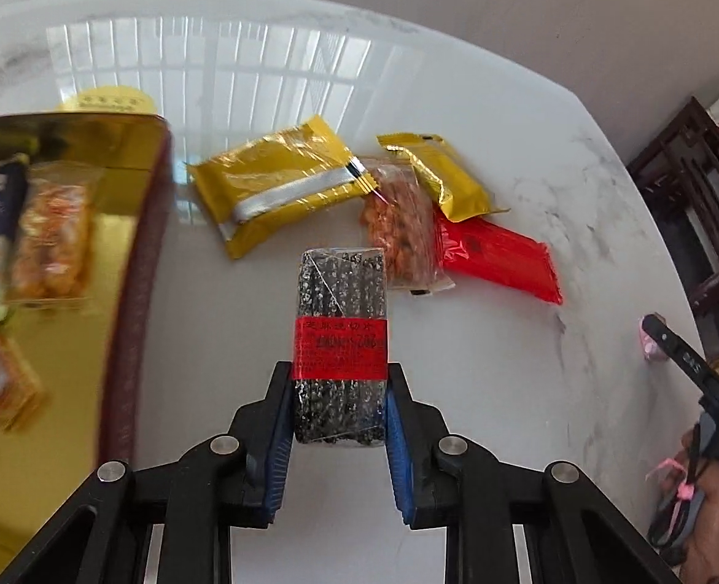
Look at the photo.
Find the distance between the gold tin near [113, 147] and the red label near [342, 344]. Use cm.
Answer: 18.8 centimetres
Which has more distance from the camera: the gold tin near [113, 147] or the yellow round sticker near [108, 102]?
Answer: the yellow round sticker
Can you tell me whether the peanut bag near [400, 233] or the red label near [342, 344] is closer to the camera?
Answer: the red label
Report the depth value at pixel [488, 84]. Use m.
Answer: 0.426 metres
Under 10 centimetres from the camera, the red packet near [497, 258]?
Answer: no
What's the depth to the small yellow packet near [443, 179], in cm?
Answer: 25.5 centimetres
